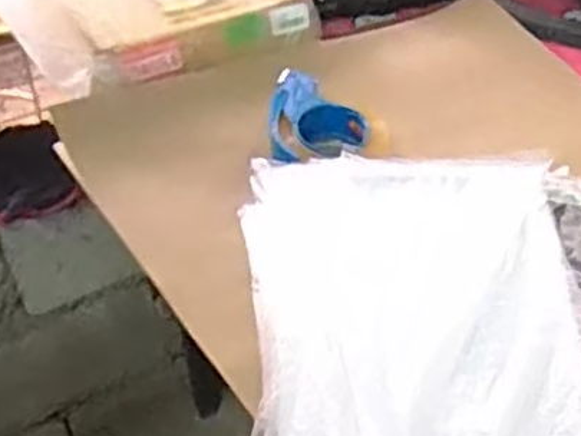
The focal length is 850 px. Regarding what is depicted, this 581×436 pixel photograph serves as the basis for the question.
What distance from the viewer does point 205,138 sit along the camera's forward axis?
956 millimetres

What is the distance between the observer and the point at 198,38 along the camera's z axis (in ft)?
3.363

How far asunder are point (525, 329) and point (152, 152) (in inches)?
17.90

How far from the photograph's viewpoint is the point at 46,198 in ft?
4.148

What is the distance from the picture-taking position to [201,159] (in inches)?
37.17

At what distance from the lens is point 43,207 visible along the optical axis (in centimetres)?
126.6

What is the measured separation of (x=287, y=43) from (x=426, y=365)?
54.0cm

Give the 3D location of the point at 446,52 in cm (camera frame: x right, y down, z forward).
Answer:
(20.8, -22.1, 112.9)

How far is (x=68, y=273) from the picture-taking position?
134.8 centimetres

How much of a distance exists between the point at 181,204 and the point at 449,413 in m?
0.393

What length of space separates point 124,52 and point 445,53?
0.406m

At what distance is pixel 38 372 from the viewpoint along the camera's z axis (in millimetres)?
1402

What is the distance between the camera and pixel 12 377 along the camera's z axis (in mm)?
1377

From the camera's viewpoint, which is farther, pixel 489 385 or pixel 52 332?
pixel 52 332

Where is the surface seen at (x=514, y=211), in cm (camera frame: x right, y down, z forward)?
(21.4, -0.7, 79.9)

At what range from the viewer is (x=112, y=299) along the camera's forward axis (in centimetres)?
142.2

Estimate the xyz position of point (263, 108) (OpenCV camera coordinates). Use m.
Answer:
(-0.027, -0.120, 0.965)

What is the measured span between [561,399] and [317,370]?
195 mm

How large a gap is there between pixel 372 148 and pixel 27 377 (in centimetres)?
77.2

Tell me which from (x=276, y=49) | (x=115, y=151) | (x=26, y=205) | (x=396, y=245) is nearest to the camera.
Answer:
(x=396, y=245)

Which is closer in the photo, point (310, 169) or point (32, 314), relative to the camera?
point (310, 169)

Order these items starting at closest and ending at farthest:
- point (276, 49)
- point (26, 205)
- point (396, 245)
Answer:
1. point (396, 245)
2. point (276, 49)
3. point (26, 205)

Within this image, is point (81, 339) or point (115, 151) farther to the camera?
point (81, 339)
